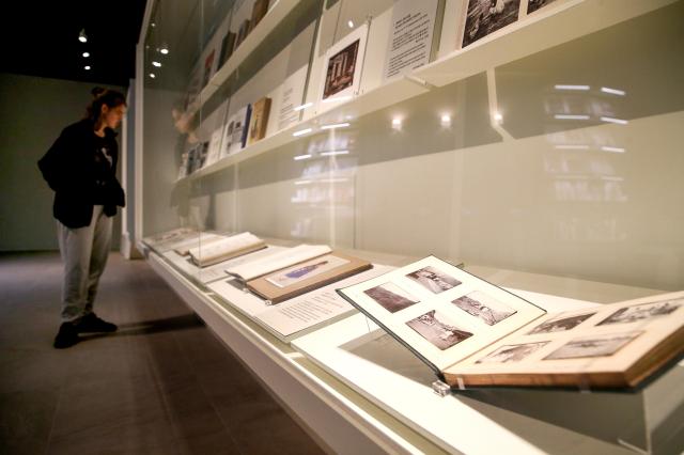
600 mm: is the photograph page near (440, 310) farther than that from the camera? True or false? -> true
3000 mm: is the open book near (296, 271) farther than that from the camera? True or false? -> false
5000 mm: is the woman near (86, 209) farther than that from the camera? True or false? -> false
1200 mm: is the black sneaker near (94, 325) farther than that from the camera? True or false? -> true
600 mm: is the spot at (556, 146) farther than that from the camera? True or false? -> true
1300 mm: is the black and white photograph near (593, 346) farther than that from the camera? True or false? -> false
